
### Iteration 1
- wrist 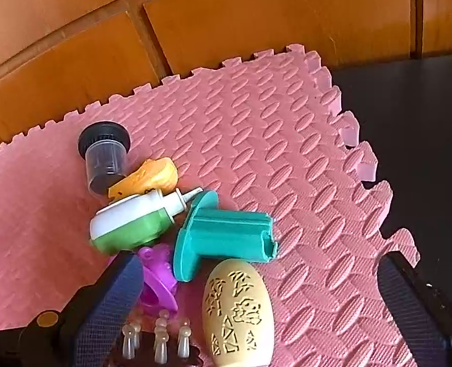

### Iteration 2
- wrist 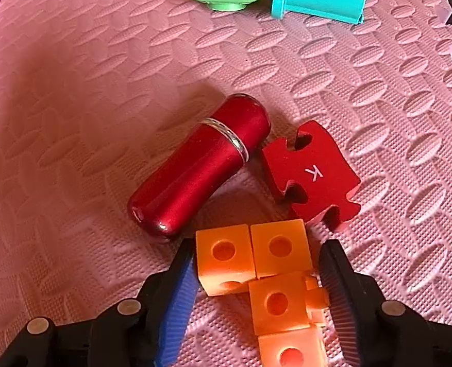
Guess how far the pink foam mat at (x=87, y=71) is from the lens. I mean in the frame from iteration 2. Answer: 7.2 in
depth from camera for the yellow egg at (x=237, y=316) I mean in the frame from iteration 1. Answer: 6.6 in
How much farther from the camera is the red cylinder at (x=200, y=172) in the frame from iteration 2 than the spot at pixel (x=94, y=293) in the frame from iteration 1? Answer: 1.2 in
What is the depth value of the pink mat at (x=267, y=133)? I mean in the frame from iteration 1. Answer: 11.8 in
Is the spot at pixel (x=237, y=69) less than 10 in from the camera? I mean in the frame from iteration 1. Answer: no
